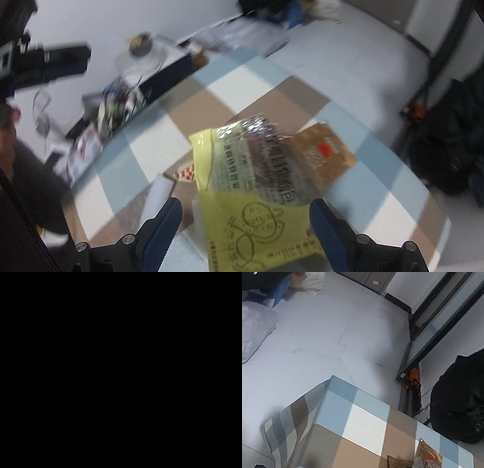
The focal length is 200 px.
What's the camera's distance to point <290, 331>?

40.1 inches

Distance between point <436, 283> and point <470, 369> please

71.4 inches

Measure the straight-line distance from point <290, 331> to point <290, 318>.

5.0 inches

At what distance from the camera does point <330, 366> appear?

38.5 inches

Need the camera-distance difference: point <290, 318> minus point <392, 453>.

32.5 inches

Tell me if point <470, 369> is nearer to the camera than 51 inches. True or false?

True

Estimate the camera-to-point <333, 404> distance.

10.9 inches

